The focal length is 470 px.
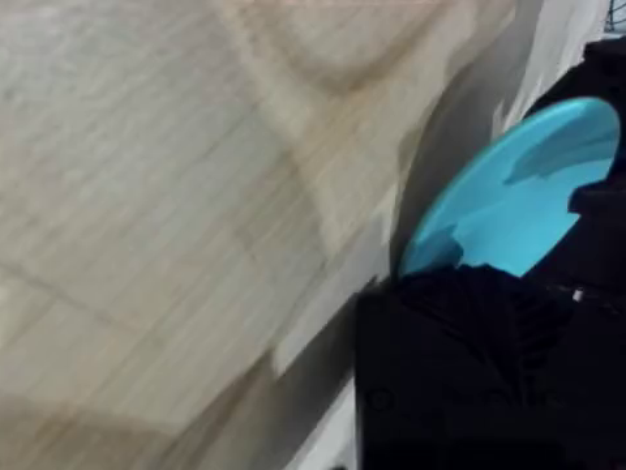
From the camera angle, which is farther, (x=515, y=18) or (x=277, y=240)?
(x=515, y=18)

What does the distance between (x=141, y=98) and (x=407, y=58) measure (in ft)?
0.29

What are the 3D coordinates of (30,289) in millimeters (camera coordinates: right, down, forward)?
(-36, 7, 63)

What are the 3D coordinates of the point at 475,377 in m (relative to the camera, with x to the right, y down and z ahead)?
(0.044, 0.039, 0.127)

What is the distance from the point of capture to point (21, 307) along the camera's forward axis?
6.3 cm

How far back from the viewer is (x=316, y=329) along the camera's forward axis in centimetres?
13.7

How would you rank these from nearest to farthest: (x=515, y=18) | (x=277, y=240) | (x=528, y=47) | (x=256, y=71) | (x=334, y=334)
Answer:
(x=256, y=71) → (x=277, y=240) → (x=334, y=334) → (x=515, y=18) → (x=528, y=47)

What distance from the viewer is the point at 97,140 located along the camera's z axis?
0.211ft

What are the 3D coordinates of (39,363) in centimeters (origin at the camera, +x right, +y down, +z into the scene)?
(-3.7, 1.8, 6.7)

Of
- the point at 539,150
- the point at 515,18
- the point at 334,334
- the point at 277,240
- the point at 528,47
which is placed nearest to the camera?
the point at 277,240

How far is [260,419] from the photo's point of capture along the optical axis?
0.408 ft

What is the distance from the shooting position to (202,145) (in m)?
0.08

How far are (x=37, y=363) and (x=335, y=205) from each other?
76mm

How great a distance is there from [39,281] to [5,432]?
0.02m

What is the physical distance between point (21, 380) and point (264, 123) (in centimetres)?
5.6

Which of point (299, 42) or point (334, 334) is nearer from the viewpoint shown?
point (299, 42)

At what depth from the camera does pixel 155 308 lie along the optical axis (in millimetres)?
82

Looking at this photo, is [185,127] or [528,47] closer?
[185,127]

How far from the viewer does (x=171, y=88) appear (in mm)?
71

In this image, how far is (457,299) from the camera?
0.16 m

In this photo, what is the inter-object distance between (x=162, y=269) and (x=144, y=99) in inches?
1.08

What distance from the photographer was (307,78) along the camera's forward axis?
3.85 inches

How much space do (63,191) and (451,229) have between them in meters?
0.15
